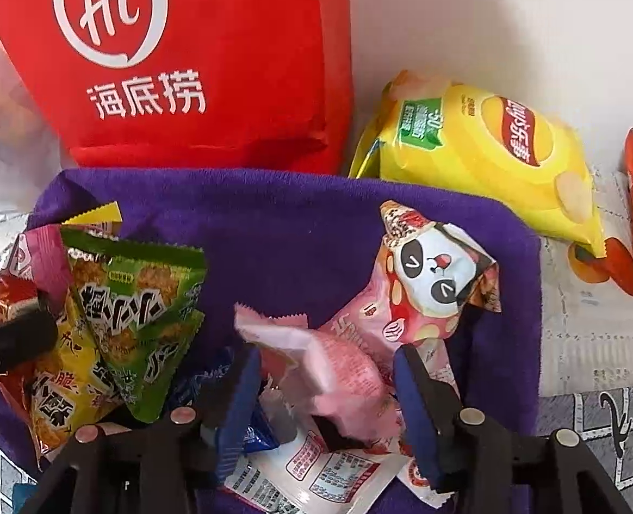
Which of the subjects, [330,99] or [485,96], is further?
[485,96]

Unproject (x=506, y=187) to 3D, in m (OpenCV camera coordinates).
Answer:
(0.115, -0.043, 0.178)

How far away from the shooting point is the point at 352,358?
0.116m

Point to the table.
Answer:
(619,305)

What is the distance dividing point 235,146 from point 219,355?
11.6 cm

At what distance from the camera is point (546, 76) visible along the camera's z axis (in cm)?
20.2

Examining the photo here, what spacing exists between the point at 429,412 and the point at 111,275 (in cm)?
12.5

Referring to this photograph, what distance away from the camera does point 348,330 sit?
0.486 ft

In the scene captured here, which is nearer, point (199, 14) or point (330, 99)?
point (199, 14)

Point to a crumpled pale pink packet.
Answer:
(342, 376)

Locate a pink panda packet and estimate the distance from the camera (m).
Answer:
(435, 271), 0.118 m

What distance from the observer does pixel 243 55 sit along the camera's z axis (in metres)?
0.133

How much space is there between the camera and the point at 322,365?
114 mm

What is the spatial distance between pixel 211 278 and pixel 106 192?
12.1 centimetres

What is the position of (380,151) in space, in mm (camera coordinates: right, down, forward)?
(38, -63, 190)

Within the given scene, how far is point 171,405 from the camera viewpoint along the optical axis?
0.143m

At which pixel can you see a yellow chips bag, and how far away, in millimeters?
(484, 152), 182 millimeters

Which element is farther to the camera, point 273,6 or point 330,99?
point 330,99

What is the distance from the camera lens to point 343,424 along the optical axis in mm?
111

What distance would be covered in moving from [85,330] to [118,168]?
0.136 meters

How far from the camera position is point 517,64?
204mm
